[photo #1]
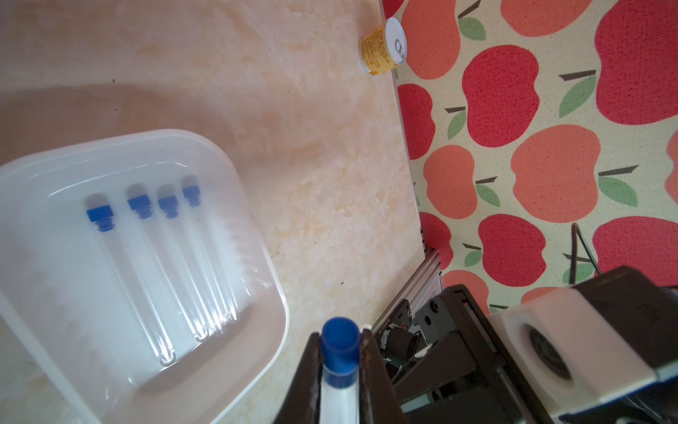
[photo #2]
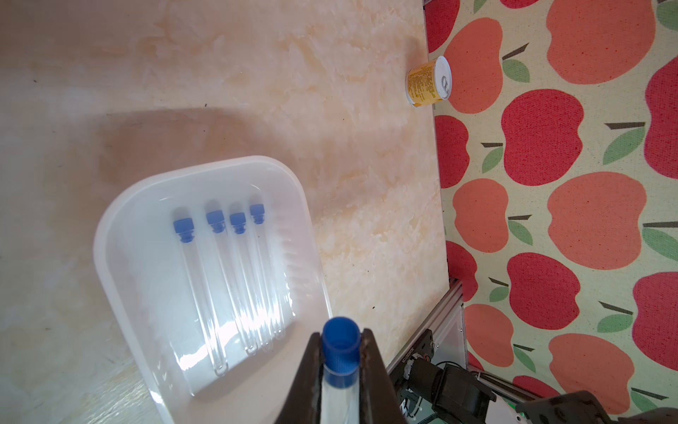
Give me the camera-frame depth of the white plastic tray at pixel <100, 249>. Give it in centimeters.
~14.8 centimetres
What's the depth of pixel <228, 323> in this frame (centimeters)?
~26.1 centimetres
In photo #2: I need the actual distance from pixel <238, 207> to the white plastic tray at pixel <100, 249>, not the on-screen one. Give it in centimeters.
~12.4 centimetres
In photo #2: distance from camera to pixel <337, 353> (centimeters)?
~8.3 centimetres
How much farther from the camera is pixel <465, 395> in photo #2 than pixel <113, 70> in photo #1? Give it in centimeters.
18.7 centimetres
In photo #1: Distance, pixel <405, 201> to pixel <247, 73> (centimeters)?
~43.3 centimetres
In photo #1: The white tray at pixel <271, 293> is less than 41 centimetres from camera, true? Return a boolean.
True
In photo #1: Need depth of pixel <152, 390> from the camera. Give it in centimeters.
~24.0 centimetres
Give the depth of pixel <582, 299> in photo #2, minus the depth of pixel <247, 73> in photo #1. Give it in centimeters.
21.0 centimetres
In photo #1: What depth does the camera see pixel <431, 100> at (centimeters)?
~59.4 centimetres
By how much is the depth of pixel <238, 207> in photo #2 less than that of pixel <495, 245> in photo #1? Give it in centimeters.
34.5 centimetres
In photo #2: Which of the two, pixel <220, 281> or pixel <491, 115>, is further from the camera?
Pixel <491, 115>
